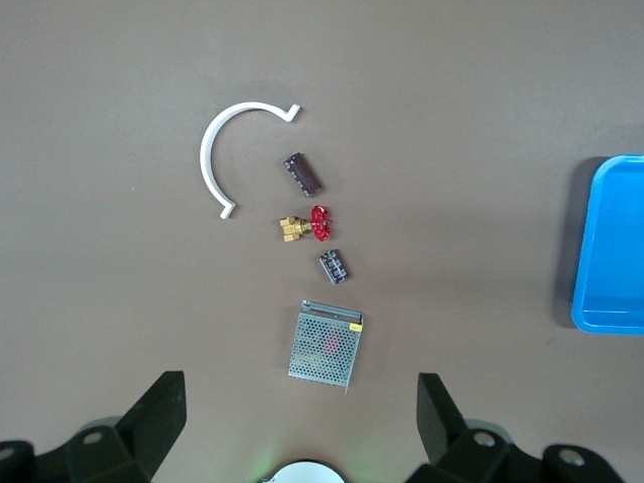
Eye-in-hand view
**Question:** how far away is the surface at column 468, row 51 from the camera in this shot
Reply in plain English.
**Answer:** From the look of it, the surface at column 468, row 51 is 0.545 m from the camera.

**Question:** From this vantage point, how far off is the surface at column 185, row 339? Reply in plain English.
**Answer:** The z-distance from the camera to the surface at column 185, row 339 is 0.665 m.

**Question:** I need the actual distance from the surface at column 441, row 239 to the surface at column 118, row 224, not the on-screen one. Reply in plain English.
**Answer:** Measured in 3D, the distance from the surface at column 441, row 239 to the surface at column 118, row 224 is 0.513 m.

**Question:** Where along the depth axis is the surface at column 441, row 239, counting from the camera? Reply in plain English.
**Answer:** The surface at column 441, row 239 lies at roughly 0.602 m from the camera.

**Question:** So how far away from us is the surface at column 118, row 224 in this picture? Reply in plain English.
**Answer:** From the look of it, the surface at column 118, row 224 is 0.632 m from the camera.

